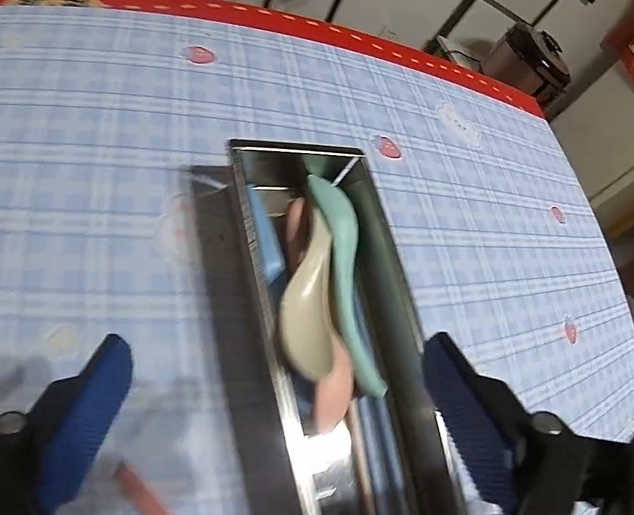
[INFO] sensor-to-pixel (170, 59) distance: 291 mm.
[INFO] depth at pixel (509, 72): 1111 mm.
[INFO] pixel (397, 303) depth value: 244 mm.
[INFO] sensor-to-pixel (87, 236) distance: 209 mm.
